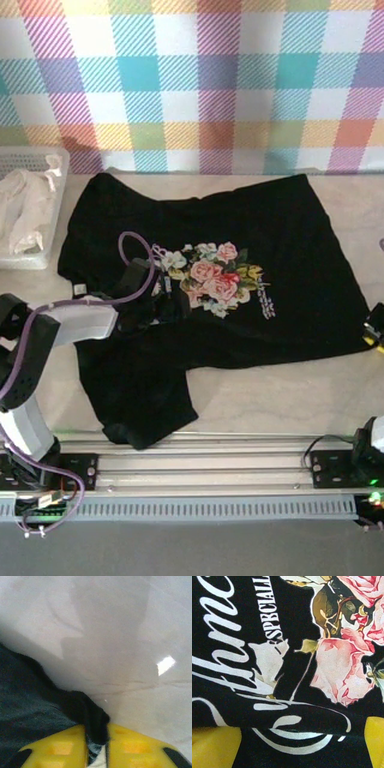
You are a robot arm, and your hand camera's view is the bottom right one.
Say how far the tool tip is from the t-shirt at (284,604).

70mm

